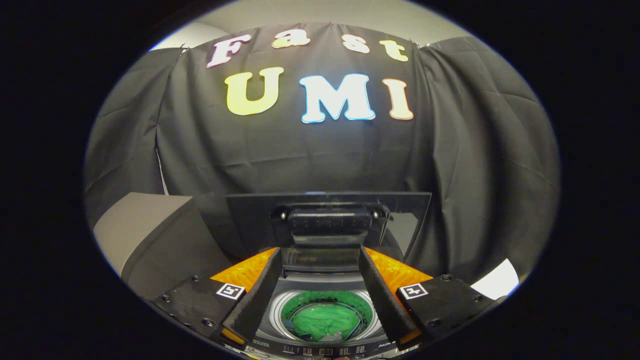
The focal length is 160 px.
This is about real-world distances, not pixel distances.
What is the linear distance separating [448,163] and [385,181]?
15.30 inches

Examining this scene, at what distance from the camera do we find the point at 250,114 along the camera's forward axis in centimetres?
69.8

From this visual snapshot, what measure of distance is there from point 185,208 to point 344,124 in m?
0.761

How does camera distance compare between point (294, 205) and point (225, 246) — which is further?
point (225, 246)

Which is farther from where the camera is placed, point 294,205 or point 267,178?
point 267,178

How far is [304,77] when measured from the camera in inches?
26.24

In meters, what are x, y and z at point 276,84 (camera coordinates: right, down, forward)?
(-0.252, -0.613, 0.669)

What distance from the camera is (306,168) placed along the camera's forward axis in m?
0.814

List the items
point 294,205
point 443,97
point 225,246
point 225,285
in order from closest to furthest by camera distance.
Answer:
point 225,285 → point 294,205 → point 443,97 → point 225,246

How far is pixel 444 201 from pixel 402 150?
405 mm

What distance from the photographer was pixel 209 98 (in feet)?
1.954

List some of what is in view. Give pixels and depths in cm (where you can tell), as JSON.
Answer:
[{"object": "washing machine lid", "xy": [327, 220], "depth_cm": 23.0}, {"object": "top-loading washing machine", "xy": [320, 345]}, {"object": "green clothes", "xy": [324, 319]}]

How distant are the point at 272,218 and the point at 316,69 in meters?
0.871

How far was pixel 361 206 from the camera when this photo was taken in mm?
241

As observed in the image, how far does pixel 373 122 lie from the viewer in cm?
76.5

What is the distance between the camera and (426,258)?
81.2 cm

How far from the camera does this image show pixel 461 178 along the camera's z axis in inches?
24.27

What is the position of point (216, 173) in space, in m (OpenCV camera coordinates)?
(-0.594, -0.087, 0.758)
